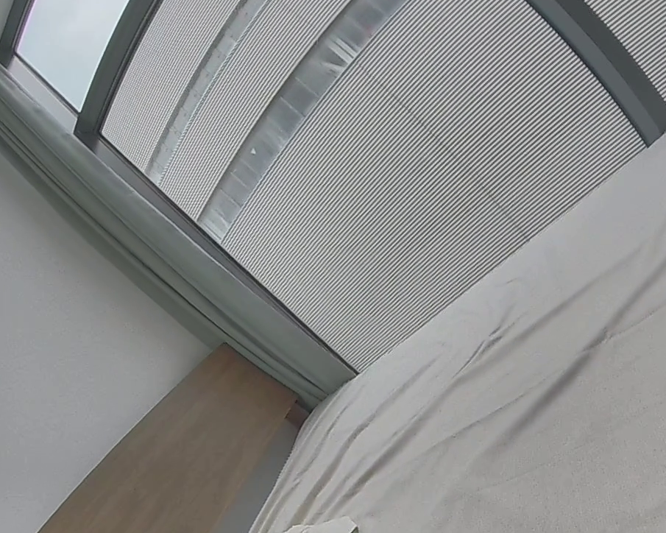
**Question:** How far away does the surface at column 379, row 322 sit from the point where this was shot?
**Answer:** about 141.5 centimeters

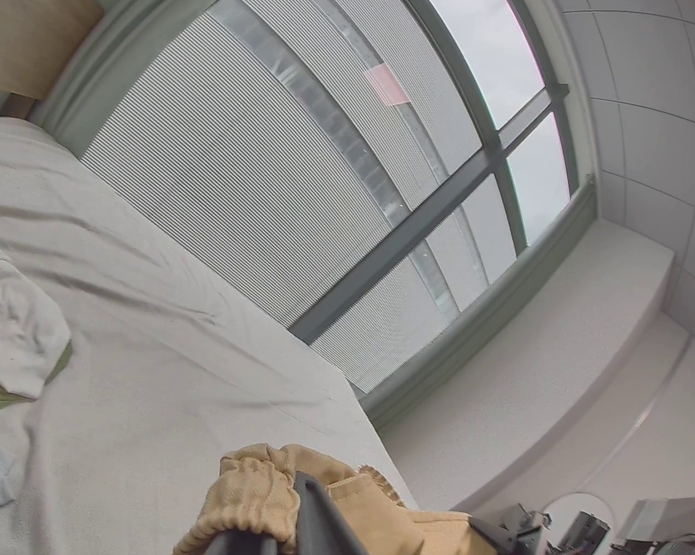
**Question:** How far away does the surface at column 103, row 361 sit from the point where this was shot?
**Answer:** about 29.0 centimeters

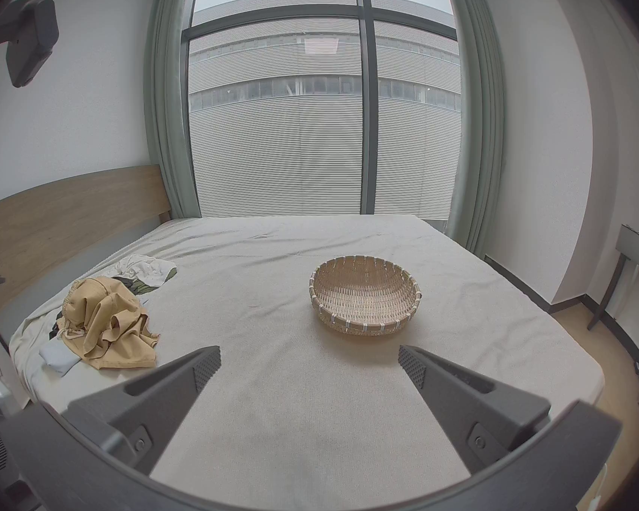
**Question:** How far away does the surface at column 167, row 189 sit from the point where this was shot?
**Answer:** about 122.9 centimeters

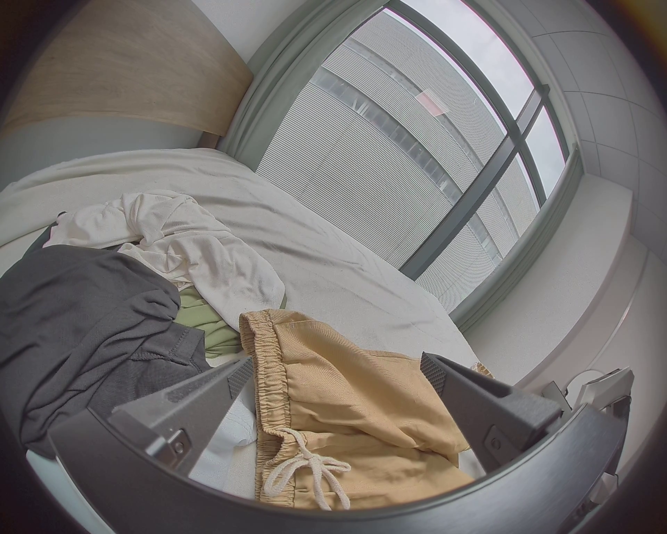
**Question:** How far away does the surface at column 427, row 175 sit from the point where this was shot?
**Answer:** about 107.4 centimeters

